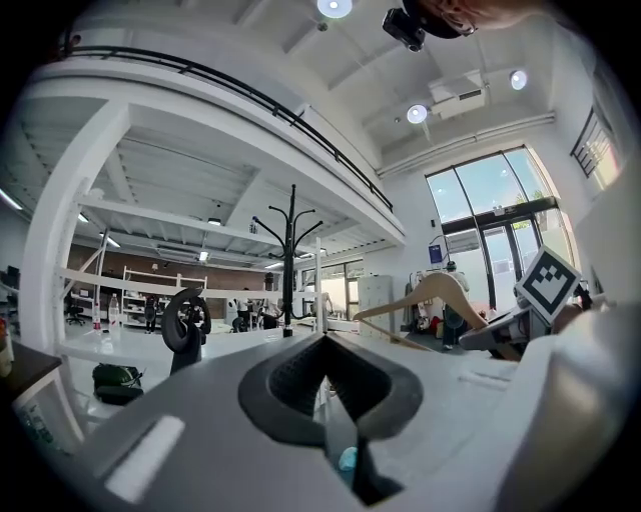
Give a pixel on a rack, and its distance along the optical axis in m.
<290, 260>, 0.77 meters
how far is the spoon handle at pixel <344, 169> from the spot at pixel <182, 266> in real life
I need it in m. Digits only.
Not in frame
The spot at pixel <278, 154> — depth? I need it in m. Digits only.
1.23
